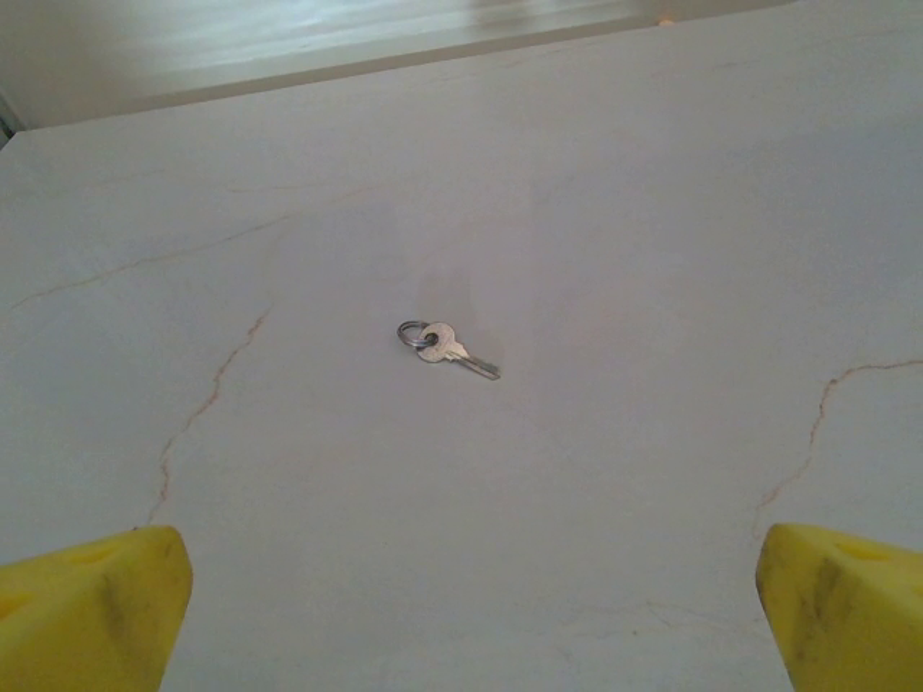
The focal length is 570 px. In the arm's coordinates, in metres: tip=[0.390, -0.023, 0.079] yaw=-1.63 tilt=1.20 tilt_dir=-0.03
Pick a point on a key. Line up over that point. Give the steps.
Key: at (447, 349)
Going straight down, the gripper lands at: (498, 661)
Gap right in the picture ~ -0.013 m
Gap up in the picture ~ 0.103 m
Picture right, in the arm's axes = (cos(yaw), sin(yaw)) = (cos(-1.63), sin(-1.63)) = (-0.059, -0.998)
Picture up, in the arm's axes = (-sin(yaw), cos(yaw)) = (0.998, -0.059)
Move = gap right * picture right + gap up * picture up = -0.013 * (-0.059, -0.998) + 0.103 * (0.998, -0.059) = (0.104, 0.007) m
New position = tip + move = (0.390, -0.023) + (0.104, 0.007) = (0.494, -0.016) m
Distance to move = sqrt(0.104**2 + 0.007**2) = 0.104 m
Lined up before moving (within 0.02 m)? 0.104 >= 0.02, so no
